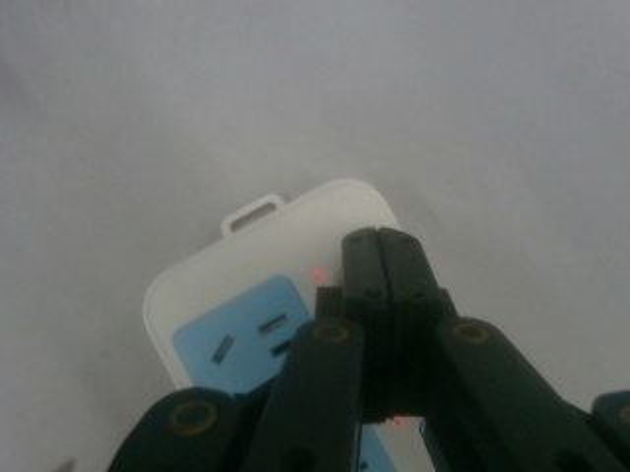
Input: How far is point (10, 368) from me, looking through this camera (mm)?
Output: I'd estimate 140 millimeters.
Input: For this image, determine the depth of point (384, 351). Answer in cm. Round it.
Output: 8 centimeters from the camera.
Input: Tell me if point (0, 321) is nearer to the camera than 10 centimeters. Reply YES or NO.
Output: NO
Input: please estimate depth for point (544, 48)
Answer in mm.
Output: Depth: 138 millimeters.
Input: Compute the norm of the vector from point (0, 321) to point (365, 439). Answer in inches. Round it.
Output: They're about 5 inches apart.
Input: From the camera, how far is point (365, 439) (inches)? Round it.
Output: Roughly 4 inches.
